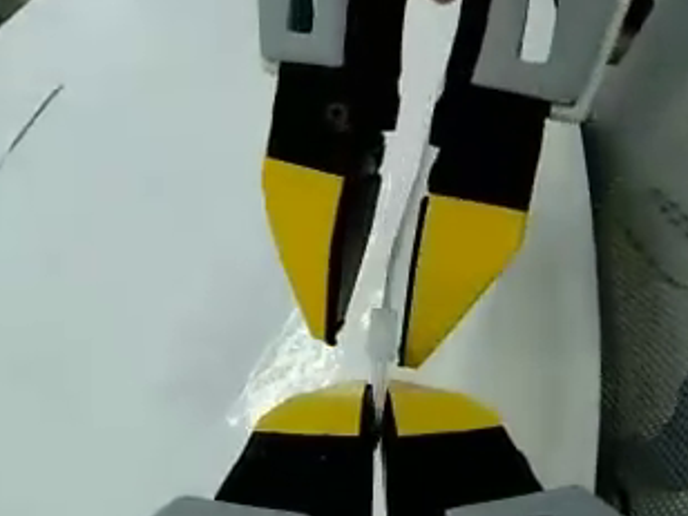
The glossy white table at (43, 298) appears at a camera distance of 0.309 m.
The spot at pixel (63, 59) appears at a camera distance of 0.572 m.
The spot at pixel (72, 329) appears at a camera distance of 0.286 m.
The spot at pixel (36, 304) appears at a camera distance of 0.306 m.
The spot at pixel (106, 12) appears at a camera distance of 0.638 m.
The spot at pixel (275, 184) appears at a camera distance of 0.110 m.
